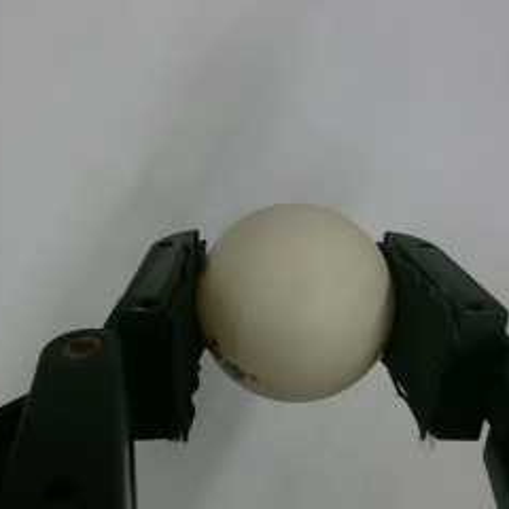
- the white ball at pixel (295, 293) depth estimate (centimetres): 7
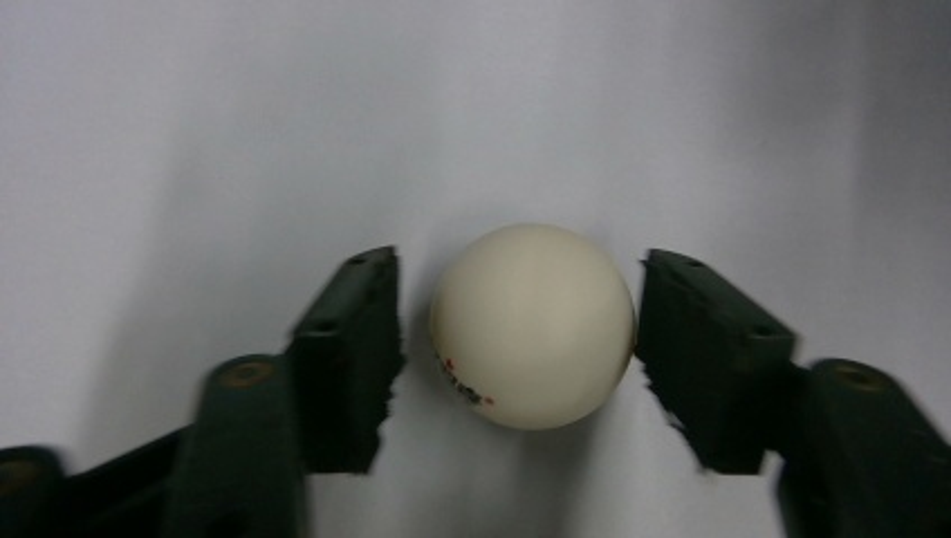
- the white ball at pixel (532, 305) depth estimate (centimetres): 8
